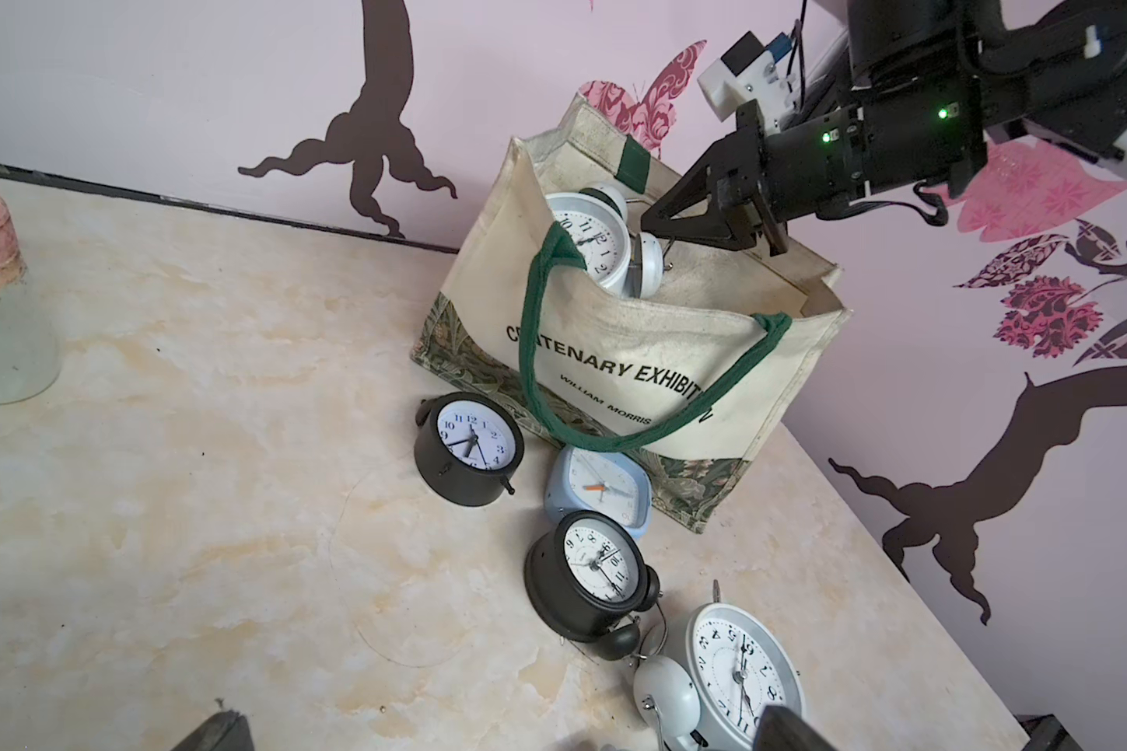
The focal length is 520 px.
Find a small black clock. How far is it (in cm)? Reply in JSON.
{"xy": [469, 441], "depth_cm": 43.4}
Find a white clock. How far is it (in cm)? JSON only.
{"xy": [624, 260], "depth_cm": 41.0}
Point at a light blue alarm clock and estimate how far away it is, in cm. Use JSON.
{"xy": [604, 483], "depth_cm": 47.6}
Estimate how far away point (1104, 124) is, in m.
0.26
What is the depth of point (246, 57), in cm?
48.2
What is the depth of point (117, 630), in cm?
28.1
